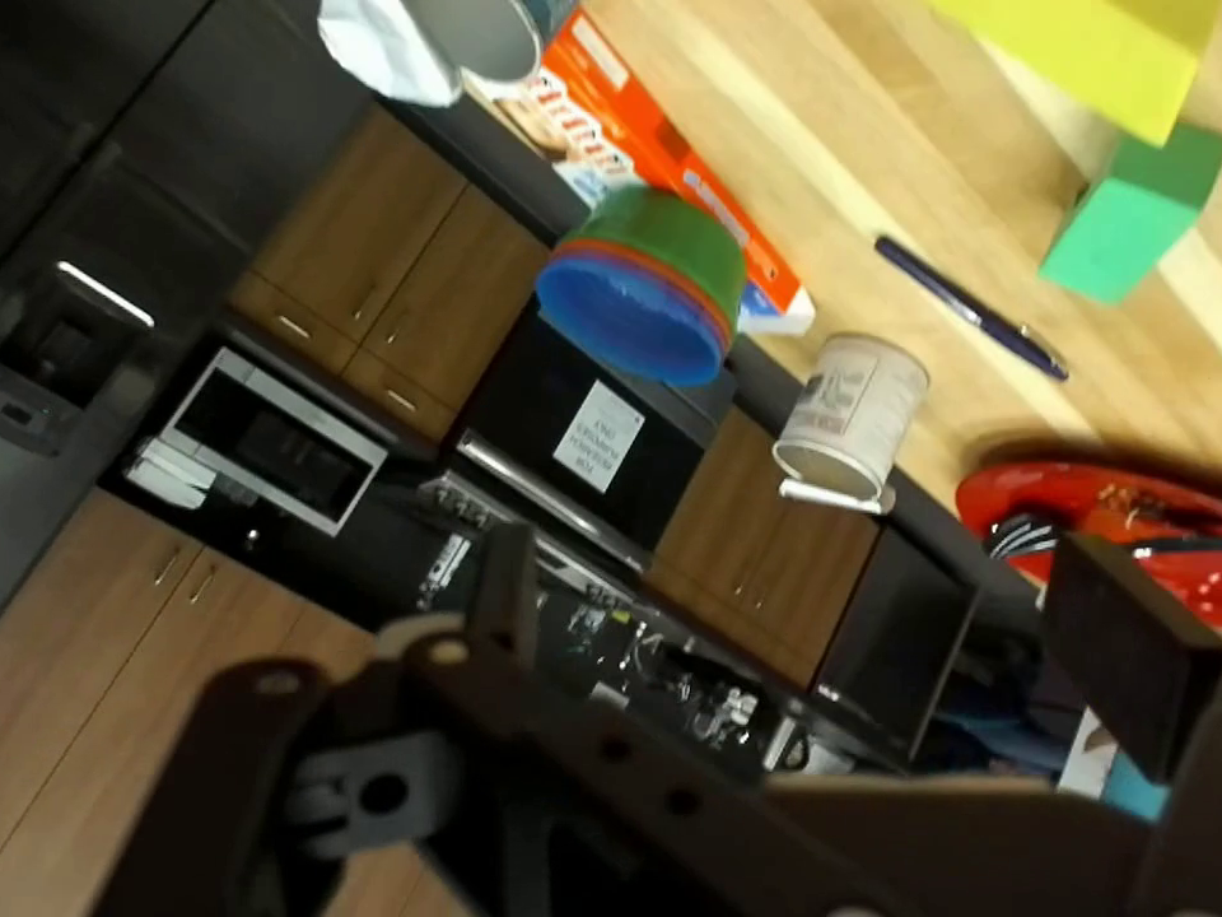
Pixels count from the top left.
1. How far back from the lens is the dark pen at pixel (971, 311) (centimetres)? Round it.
Roughly 52 centimetres.
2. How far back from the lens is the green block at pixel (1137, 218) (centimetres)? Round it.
Roughly 36 centimetres.
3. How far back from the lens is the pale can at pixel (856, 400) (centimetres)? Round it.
Roughly 59 centimetres.
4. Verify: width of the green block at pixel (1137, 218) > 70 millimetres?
No.
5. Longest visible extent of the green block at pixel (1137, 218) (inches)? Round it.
Best guess, 3 inches.
